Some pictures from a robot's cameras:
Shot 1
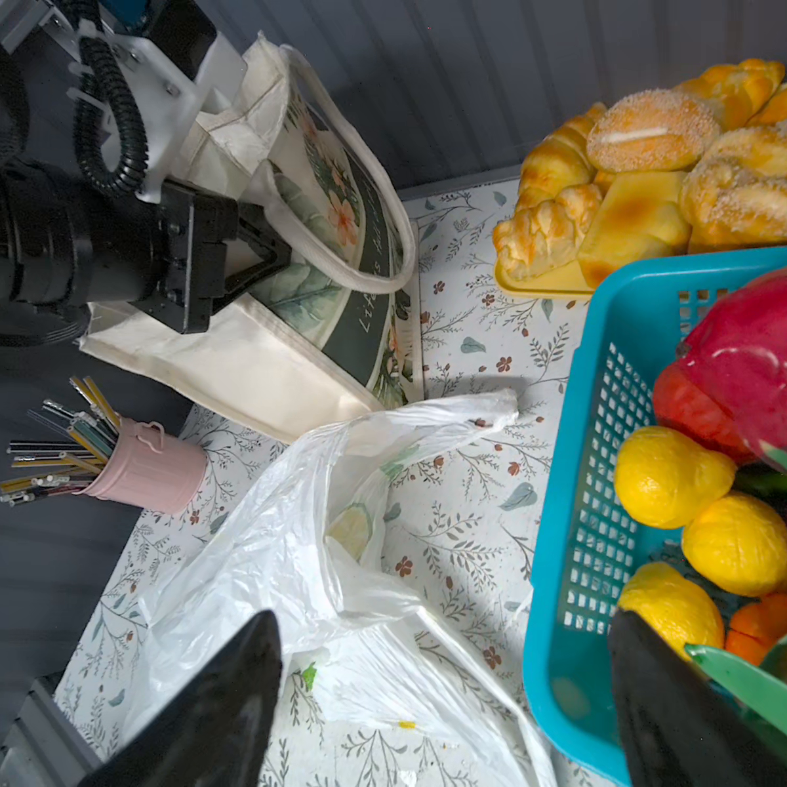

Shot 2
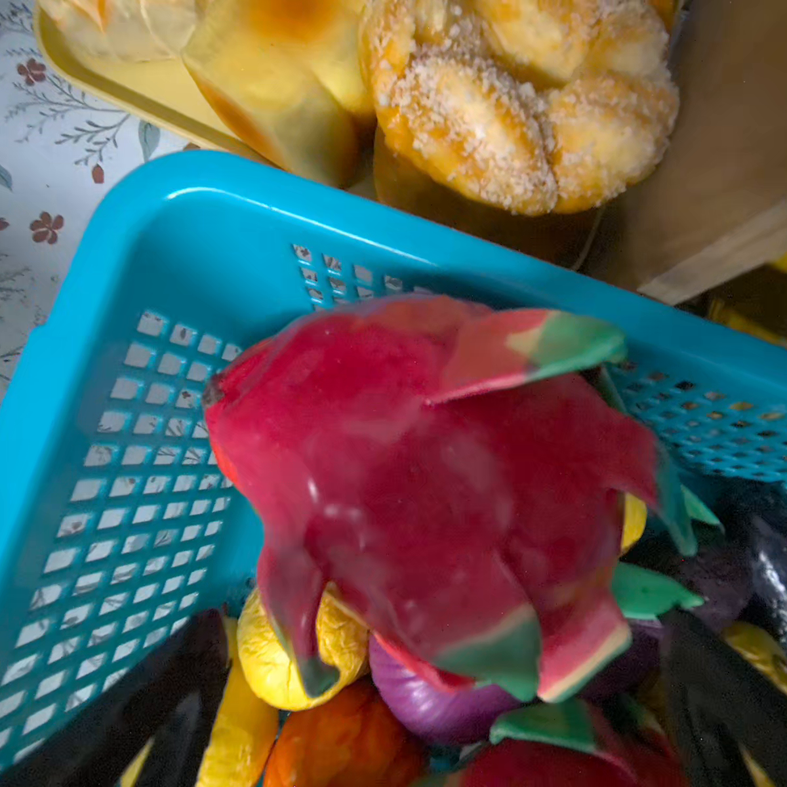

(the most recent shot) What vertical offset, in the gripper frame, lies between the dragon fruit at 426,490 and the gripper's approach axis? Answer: Up: 3 centimetres
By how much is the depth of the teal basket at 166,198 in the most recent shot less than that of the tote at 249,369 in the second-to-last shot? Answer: 19 centimetres
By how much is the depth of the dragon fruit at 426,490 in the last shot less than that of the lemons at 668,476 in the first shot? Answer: 16 centimetres
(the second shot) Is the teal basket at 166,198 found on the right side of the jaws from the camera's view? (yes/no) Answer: No
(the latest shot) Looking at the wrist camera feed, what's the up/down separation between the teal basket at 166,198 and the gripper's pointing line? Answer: Up: 7 centimetres
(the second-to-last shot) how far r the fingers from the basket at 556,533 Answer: Approximately 17 centimetres
